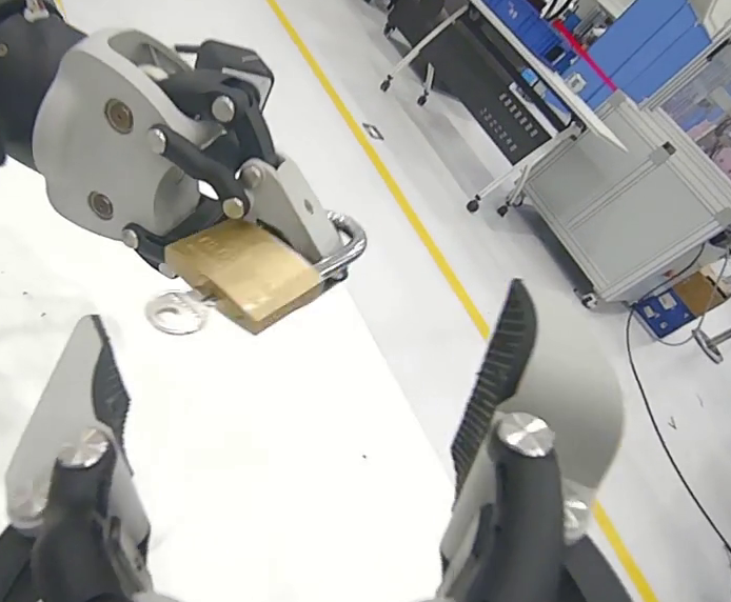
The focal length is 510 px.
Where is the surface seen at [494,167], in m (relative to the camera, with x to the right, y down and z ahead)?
(0.926, -0.952, 3.747)

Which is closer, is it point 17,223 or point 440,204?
point 17,223

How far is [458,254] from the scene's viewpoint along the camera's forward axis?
104.79 inches

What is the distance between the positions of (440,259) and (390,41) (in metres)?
2.574

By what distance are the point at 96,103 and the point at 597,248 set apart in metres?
3.462

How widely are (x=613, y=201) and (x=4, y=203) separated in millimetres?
3332

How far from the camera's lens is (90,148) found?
0.169 metres

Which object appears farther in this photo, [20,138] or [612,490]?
[612,490]

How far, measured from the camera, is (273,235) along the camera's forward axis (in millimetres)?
184

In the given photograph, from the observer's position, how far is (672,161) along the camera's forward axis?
294.1 centimetres

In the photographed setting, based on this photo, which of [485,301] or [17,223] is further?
[485,301]

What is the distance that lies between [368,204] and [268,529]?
2.129 m

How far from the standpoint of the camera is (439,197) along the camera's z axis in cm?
291.7

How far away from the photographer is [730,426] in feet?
11.853

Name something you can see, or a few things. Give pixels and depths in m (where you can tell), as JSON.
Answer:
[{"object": "key", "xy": [174, 316]}, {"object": "lock", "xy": [244, 283], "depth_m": 0.168}]

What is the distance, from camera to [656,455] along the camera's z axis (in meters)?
2.689

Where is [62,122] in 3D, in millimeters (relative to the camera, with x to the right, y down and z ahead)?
(-106, -65, 161)

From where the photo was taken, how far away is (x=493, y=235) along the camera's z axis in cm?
307.3
